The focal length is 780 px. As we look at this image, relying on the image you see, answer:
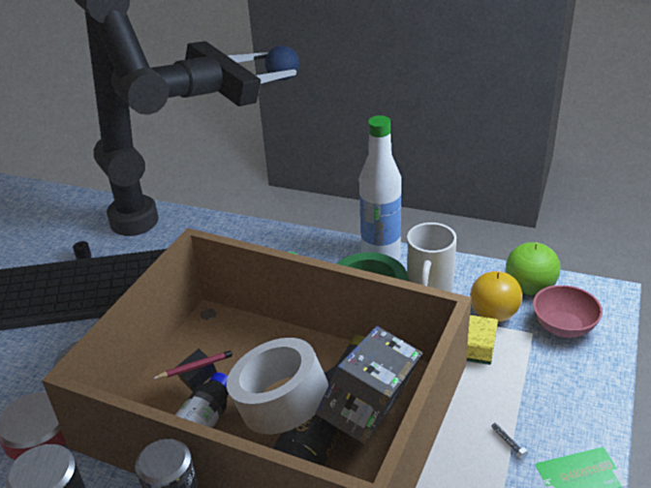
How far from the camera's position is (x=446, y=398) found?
92.7 centimetres

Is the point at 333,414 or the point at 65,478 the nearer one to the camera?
the point at 65,478

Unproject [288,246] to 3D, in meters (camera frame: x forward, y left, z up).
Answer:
(1.230, 0.058, -0.004)

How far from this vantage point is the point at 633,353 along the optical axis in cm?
101.3

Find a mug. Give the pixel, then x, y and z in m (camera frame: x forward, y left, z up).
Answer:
[431, 261], at (1.047, -0.142, -0.024)

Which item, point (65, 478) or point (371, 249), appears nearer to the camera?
point (65, 478)

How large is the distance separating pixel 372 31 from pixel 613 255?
886 mm

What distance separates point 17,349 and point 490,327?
641mm

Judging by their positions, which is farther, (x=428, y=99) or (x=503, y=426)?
(x=428, y=99)

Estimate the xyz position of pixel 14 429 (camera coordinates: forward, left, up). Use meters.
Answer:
(0.923, 0.365, -0.218)

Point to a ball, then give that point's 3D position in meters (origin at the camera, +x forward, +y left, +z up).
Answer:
[281, 60], at (1.273, 0.071, 0.298)

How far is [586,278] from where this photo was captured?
1.13 m

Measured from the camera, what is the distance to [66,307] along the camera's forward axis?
1.12 m

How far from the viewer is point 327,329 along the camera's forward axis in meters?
1.06

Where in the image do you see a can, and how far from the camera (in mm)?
(28, 425), 927 mm

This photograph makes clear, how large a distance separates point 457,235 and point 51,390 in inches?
60.32

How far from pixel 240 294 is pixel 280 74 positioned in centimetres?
38.2

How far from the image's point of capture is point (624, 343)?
1029 mm

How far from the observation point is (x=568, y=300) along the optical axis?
1076 mm

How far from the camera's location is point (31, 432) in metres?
0.92
